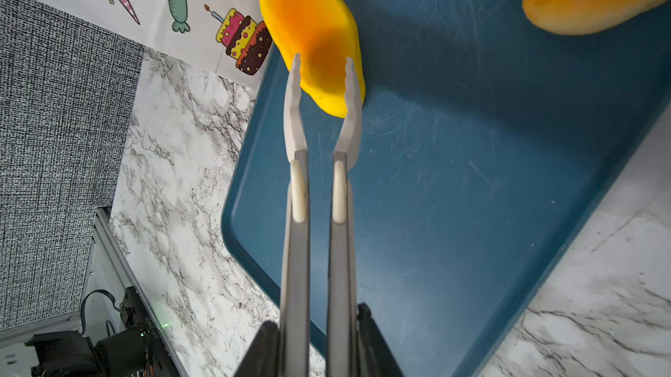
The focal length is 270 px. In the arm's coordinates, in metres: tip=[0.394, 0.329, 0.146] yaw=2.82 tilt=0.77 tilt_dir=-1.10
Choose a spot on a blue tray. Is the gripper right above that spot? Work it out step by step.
Blue tray: pixel (508, 115)
Spot straight below the gripper: (415, 265)
Gap right in the picture ≈ 0.059 m
Gap up in the picture ≈ 0.095 m
Picture right, in the arm's axes = (cos(yaw), sin(yaw)) = (cos(2.82), sin(2.82)) = (-0.949, 0.316)
Picture up, in the arm's axes = (-sin(yaw), cos(yaw)) = (-0.316, -0.949)
Move = gap right × picture right + gap up × picture up = 0.059 × (-0.949, 0.316) + 0.095 × (-0.316, -0.949) = (-0.086, -0.072) m
Goal = tip + move = (0.394, 0.329) + (-0.086, -0.072) = (0.308, 0.257) m
Length of the move = √((-0.086)² + (-0.072)²) = 0.112 m
Lined up (within 0.02 m)? 0.112 ≥ 0.02, so no
